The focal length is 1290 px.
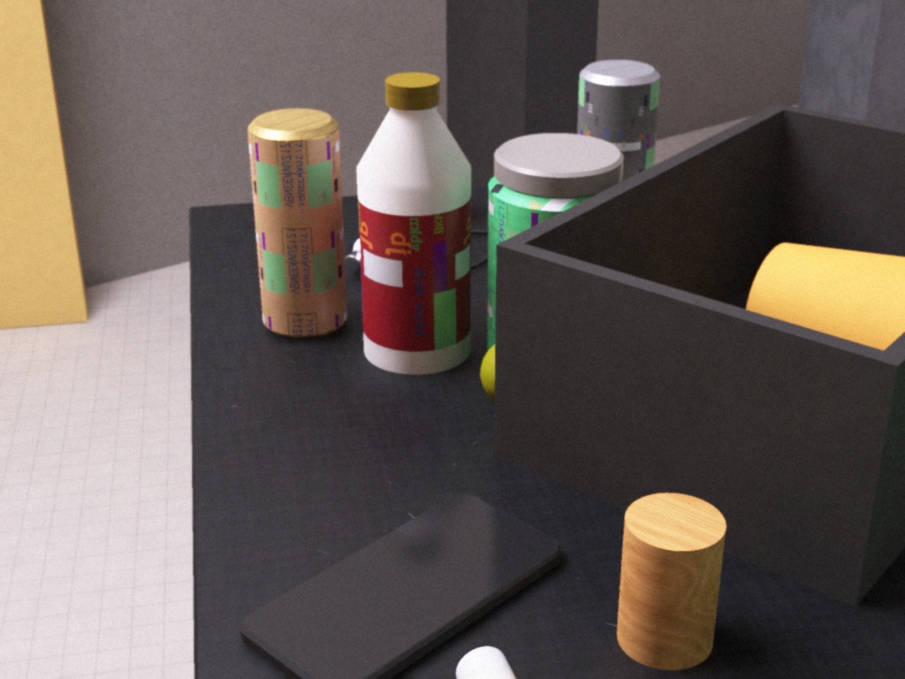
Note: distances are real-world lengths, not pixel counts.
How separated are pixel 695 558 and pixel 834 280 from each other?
238mm

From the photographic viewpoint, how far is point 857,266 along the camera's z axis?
2.239 ft

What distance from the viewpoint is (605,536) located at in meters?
0.613

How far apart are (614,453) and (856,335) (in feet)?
0.489

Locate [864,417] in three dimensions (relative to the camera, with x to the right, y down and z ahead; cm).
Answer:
(17.0, 3.2, 52.9)

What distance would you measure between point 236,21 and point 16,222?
692 millimetres

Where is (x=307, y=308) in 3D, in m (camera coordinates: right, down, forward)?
(-0.089, -0.019, 0.784)

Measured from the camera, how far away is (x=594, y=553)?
1.971ft

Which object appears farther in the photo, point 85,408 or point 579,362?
point 85,408

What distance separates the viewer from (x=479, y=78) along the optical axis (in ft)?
7.544

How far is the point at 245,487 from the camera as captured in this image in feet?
2.137

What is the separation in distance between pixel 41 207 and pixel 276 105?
66.4 cm

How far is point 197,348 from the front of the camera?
78.8cm

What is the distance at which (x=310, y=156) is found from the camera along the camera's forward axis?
743 mm

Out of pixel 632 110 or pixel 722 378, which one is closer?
pixel 722 378

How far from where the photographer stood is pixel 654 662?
0.530m

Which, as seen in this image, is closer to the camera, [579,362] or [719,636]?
[719,636]
